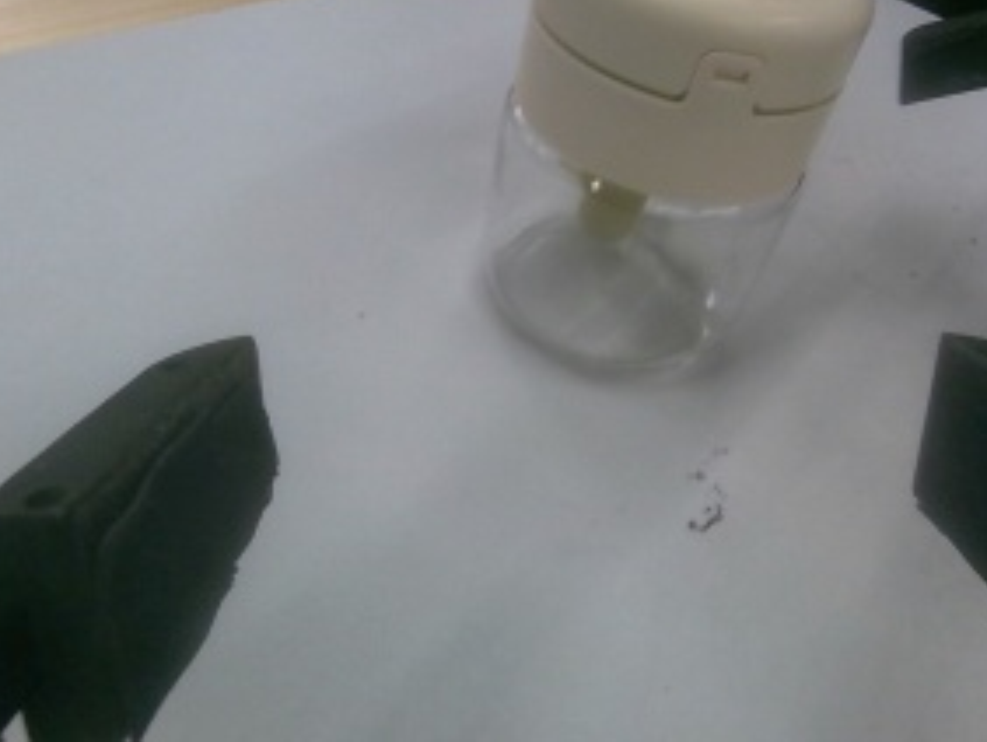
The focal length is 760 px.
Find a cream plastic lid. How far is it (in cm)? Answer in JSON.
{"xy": [701, 8], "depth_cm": 15.3}
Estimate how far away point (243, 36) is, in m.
0.335
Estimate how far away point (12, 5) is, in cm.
36.4
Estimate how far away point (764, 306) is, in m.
0.267
